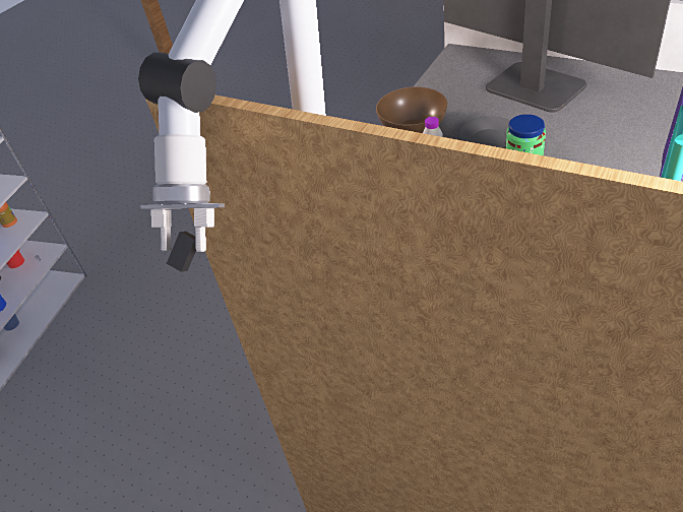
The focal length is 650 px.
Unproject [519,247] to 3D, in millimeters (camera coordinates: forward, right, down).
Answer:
(788, 219, -11)

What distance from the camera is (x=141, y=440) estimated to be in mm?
2168

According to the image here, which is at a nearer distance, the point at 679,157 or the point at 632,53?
the point at 679,157

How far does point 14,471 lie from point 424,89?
5.842 feet

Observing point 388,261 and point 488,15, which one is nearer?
point 388,261

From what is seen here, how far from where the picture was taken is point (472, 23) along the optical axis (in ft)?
5.613

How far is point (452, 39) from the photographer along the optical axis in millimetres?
1908

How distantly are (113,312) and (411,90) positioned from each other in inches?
62.82

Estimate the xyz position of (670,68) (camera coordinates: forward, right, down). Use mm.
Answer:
(1659, 855, -488)

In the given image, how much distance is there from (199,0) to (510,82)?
1.095 meters

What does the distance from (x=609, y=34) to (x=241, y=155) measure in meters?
0.985

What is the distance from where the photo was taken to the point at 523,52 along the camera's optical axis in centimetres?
161.4

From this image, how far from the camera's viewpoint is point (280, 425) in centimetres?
154.3

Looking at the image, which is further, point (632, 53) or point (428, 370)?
point (632, 53)

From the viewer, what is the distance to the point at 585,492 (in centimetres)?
109.2

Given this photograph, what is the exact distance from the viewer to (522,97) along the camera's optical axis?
5.402 ft

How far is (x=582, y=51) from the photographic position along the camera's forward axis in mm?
1526
